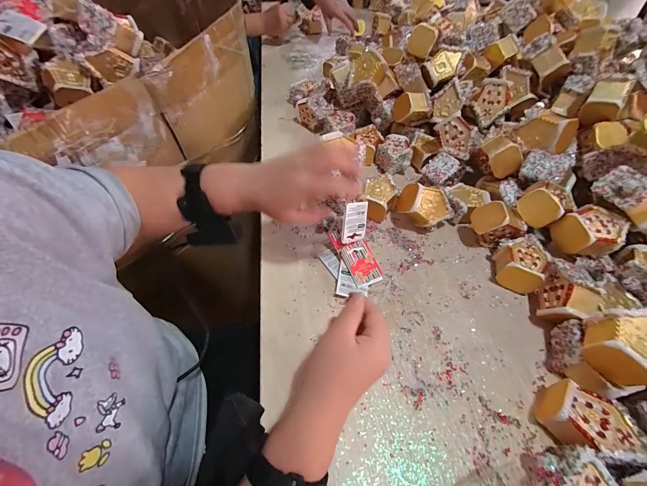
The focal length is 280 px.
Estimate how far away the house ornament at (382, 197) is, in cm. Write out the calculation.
Endpoints: (380, 174), (380, 222)
True size ≈ 8.4 cm
Size in pixels = 222 - 174 = 48 px
Distance = focal length × true size / size in pixels = 280 × 8.4 / 48 = 49.0 cm
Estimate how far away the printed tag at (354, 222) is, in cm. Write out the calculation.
Endpoints: (356, 202), (352, 242)
True size ≈ 6.0 cm
Size in pixels = √((356 - 352)² + (242 - 202)²) = 40 px
Distance = focal length × true size / size in pixels = 280 × 6.0 / 40 = 42.0 cm
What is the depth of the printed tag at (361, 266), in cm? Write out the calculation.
Endpoints: (350, 243), (372, 284)
True size ≈ 6.8 cm
Size in pixels = √((372 - 350)² + (284 - 243)²) = 47 px
Distance = focal length × true size / size in pixels = 280 × 6.8 / 47 = 40.5 cm
